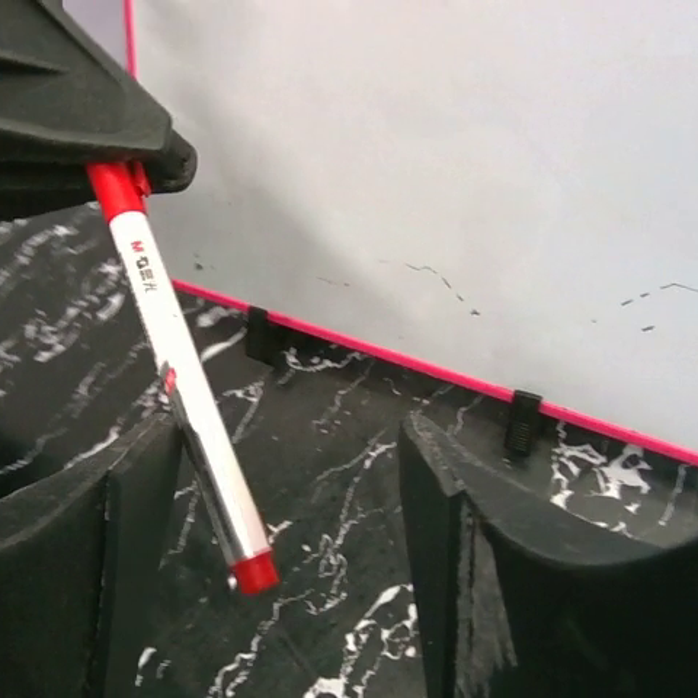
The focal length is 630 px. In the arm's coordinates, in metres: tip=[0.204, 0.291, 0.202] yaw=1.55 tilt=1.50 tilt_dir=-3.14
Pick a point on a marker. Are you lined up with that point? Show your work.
Marker: pixel (173, 364)
Spot straight below the gripper: (433, 612)
Gap right in the image ≈ -0.021 m
Gap up in the image ≈ 0.014 m
Image right, in the arm's axes = (cos(yaw), sin(yaw)) = (cos(1.55), sin(1.55)) = (0.021, 1.000)
Image up, in the arm's axes = (-sin(yaw), cos(yaw)) = (-1.000, 0.021)
Move = gap right · image right + gap up · image up = -0.021 · (0.021, 1.000) + 0.014 · (-1.000, 0.021) = (-0.014, -0.021) m
Target = tip + move = (0.204, 0.291) + (-0.014, -0.021) = (0.190, 0.270) m
Length of the move = √((-0.014)² + (-0.021)²) = 0.025 m
Lined up (within 0.02 m)? 0.025 ≥ 0.02, so no
